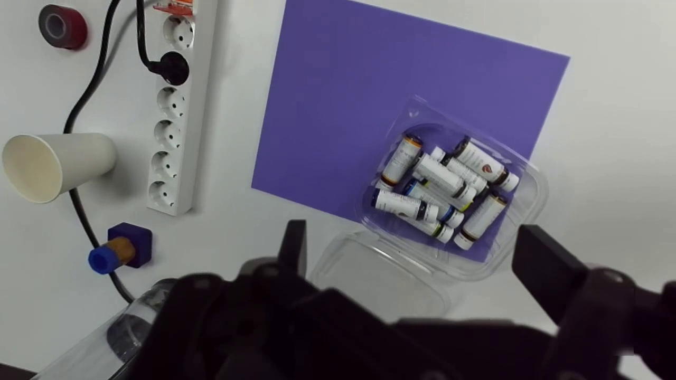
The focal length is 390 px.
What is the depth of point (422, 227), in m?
0.480
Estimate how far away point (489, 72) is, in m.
0.440
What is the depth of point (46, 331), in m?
0.701
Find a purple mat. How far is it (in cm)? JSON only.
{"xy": [327, 105], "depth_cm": 48.7}
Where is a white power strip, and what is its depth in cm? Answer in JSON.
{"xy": [198, 116], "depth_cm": 51.4}
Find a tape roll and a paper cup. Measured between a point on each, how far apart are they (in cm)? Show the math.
Tape roll: pixel (74, 29), depth ≈ 50.1 cm
Paper cup: pixel (87, 158), depth ≈ 51.2 cm
Gap across the image ≈ 16.6 cm
Depth gap = 51.2 - 50.1 = 1.1 cm
Straight-line distance = √(gap across the image² + depth gap²) = √(16.6² + 1.1²) = 16.6 cm
